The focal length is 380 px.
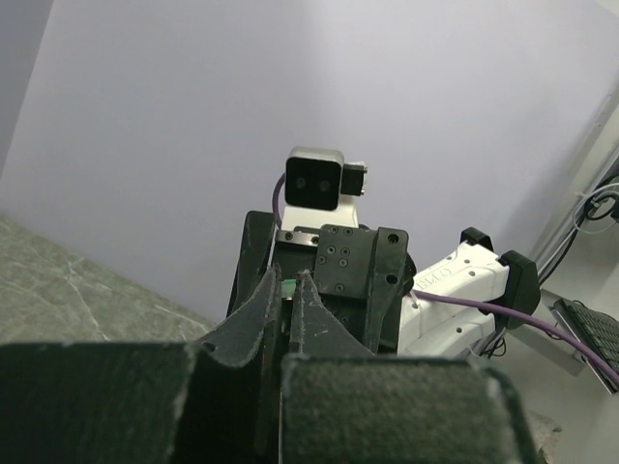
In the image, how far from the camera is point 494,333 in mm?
480

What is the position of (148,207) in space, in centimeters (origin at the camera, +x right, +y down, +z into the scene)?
(-31.3, -5.3, 74.0)

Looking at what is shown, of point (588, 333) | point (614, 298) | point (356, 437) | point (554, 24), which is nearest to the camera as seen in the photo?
point (356, 437)

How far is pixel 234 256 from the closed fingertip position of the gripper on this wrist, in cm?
62.1

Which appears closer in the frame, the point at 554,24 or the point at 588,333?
the point at 588,333

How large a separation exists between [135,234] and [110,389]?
793mm

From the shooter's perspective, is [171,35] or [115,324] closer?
[115,324]

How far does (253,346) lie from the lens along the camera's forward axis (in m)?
0.08

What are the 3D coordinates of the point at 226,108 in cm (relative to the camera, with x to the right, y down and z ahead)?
(-14.8, -22.9, 68.9)

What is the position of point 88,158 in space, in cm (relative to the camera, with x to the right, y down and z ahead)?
(-42.6, -14.8, 72.8)

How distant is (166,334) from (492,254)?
1.745 feet

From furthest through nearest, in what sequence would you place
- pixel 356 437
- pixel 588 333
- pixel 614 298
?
pixel 614 298 > pixel 588 333 > pixel 356 437

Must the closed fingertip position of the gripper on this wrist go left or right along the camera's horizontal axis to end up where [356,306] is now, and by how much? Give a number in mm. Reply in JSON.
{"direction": "right", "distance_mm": 38}

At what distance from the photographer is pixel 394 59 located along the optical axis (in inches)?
25.71

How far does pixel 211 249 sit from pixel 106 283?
200mm

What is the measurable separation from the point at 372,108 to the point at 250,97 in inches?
8.66

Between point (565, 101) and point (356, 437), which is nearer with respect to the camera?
point (356, 437)

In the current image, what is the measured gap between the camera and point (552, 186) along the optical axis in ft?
2.27

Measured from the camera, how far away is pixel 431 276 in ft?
1.41

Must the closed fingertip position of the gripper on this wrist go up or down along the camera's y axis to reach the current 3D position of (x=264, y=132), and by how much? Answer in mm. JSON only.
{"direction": "up", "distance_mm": 204}

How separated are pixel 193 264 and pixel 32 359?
0.76 metres

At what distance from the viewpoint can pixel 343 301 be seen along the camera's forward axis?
0.823ft

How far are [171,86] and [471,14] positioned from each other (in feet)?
1.76

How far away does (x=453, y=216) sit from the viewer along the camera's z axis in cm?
71.5

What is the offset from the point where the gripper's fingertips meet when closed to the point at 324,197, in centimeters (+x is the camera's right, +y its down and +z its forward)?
(1.8, -4.5, 13.5)

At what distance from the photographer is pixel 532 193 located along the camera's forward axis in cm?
69.8

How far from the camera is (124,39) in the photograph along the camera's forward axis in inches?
26.43
